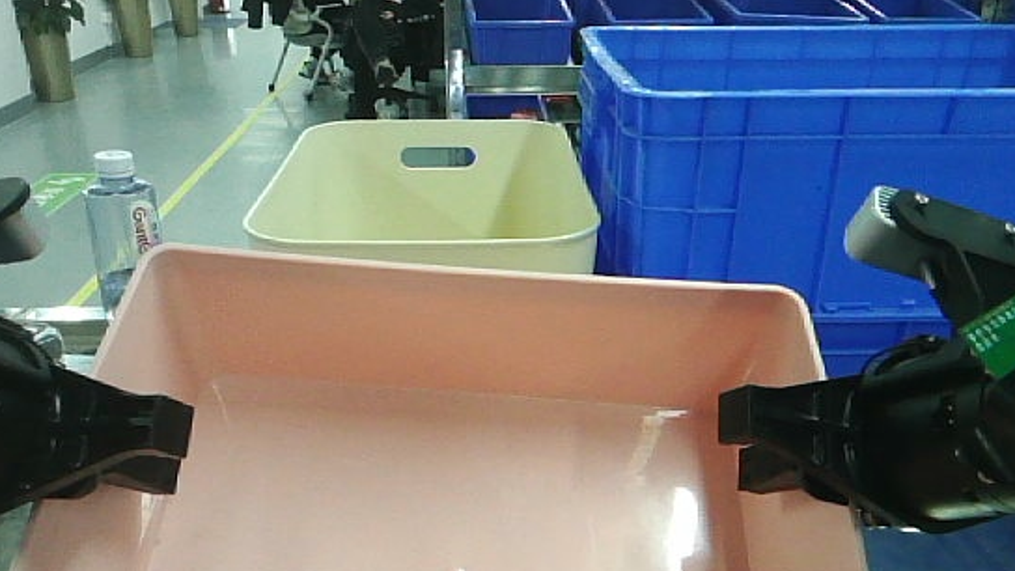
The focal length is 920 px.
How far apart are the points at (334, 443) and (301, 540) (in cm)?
5.9
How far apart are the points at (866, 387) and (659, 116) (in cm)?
30.5
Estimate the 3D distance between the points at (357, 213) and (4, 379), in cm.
65.1
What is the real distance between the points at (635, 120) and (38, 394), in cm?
42.7
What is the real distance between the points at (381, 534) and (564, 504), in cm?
9.6
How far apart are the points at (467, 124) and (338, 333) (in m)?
0.507
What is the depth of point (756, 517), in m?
0.475
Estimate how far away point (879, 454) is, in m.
0.347
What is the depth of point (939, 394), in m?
0.325
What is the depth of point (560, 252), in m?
0.618
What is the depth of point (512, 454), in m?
0.499
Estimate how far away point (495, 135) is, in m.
0.933
